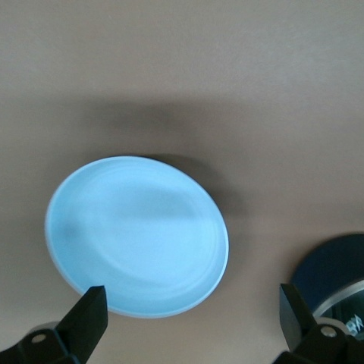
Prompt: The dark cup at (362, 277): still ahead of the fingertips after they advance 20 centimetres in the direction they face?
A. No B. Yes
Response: A

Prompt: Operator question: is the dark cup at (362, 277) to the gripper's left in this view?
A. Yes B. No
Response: B

